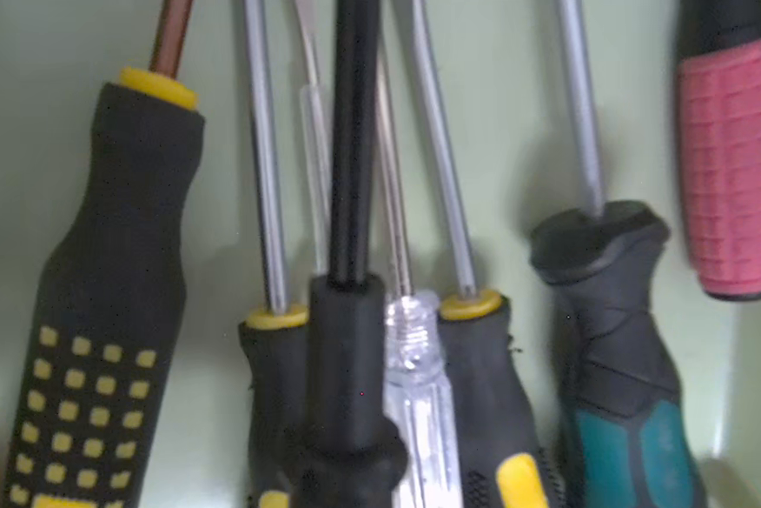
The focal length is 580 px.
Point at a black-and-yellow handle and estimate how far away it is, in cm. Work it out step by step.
Position in the image: (512, 491)
Opposite edges: (460, 466), (544, 455)
Apparent size = sqrt((544 - 460)**2 + (466 - 455)**2) = 85 px
Real size ~ 2.0 cm
Distance from the camera = focal length * real size / apparent size = 580 * 2.0 / 85 = 13.6 cm
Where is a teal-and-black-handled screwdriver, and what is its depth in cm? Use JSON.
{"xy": [634, 480], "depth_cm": 13.5}
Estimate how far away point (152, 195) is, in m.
0.105
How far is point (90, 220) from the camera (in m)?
0.104
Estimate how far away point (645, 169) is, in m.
0.145
